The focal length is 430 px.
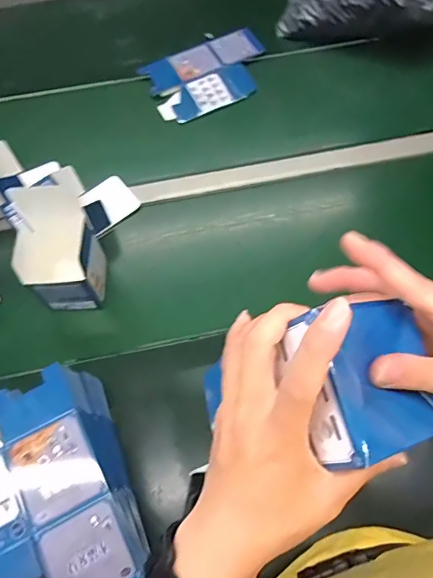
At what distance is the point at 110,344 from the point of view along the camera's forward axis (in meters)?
0.69

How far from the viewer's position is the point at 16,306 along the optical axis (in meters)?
0.66

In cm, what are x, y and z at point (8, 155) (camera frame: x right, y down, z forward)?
(-33.1, -21.2, 68.8)

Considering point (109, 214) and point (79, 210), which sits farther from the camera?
point (109, 214)

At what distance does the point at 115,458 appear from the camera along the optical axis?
0.52m

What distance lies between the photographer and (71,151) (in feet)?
3.03

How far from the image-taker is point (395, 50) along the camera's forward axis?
82.4cm

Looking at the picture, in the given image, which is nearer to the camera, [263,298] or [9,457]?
[9,457]

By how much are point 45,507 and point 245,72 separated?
0.76 m

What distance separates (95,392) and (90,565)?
0.20 m

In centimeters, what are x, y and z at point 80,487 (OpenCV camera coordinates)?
(-13.4, 19.6, 42.8)

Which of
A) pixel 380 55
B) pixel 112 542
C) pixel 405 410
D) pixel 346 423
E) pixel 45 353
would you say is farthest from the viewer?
pixel 380 55

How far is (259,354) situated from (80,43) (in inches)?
34.18

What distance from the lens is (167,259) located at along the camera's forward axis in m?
0.71

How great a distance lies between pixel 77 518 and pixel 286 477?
29.5 centimetres

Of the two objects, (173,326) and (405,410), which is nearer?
(405,410)

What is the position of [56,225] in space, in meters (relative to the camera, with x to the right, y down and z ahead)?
(-0.201, -0.079, 0.544)

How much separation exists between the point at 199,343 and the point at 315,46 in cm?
64.5

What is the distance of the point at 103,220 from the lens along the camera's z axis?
2.226 ft

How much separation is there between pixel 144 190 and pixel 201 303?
215 mm

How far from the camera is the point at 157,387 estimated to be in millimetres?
595

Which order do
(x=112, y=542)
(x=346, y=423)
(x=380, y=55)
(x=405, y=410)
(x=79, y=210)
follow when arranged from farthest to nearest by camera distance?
(x=380, y=55)
(x=79, y=210)
(x=112, y=542)
(x=405, y=410)
(x=346, y=423)

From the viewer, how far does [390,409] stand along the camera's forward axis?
242mm
